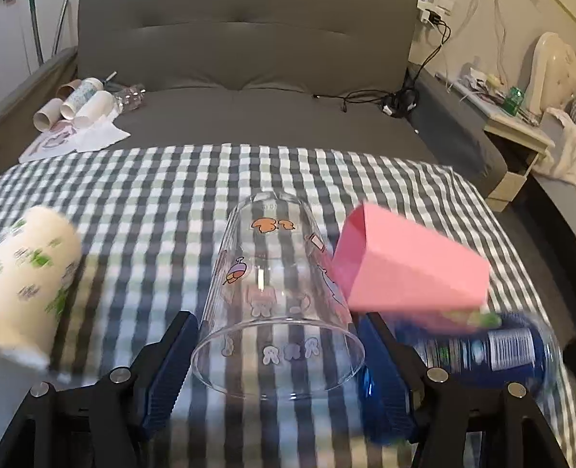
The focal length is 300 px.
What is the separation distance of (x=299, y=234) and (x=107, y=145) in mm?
673

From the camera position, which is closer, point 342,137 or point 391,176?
point 391,176

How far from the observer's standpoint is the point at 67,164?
238mm

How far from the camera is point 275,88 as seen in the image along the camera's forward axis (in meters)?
0.896

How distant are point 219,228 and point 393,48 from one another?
0.976 meters

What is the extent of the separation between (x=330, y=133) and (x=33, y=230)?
0.717 meters

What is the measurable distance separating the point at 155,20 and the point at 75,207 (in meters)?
0.851

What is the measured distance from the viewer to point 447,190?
287mm

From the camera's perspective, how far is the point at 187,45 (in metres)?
0.761

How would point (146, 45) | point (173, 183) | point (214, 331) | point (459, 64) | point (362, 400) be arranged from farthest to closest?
point (459, 64)
point (146, 45)
point (173, 183)
point (362, 400)
point (214, 331)

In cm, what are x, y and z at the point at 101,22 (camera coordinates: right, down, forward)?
(-60.8, -71.1, 64.3)

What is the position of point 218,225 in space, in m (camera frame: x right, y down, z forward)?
(-0.051, -0.006, 0.214)

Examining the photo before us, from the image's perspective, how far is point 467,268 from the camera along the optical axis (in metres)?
0.154

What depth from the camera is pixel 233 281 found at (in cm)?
10.8

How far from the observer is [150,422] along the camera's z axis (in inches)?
2.31

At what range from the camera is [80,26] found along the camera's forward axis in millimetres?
627

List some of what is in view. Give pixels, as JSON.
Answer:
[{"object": "clear cup", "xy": [276, 310]}]

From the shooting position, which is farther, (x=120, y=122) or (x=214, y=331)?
(x=120, y=122)
